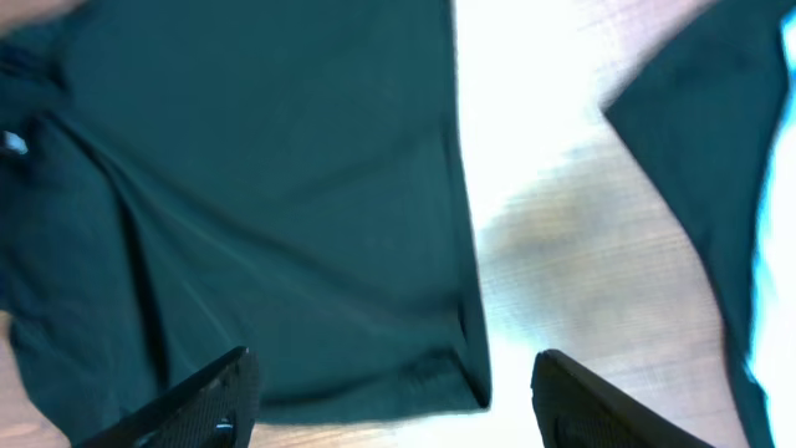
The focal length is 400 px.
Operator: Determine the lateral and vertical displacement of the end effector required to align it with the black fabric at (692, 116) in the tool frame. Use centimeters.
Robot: right: 18.9, then up: 2.7
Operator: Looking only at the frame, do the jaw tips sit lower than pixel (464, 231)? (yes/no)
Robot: Yes.
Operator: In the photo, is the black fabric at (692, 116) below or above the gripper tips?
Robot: Above.
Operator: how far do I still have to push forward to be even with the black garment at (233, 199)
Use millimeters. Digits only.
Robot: 265
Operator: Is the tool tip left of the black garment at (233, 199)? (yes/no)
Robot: No.
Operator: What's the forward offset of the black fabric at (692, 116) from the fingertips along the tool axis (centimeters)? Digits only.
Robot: 18.9
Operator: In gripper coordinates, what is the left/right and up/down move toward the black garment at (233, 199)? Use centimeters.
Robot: left: 14.7, then down: 6.1
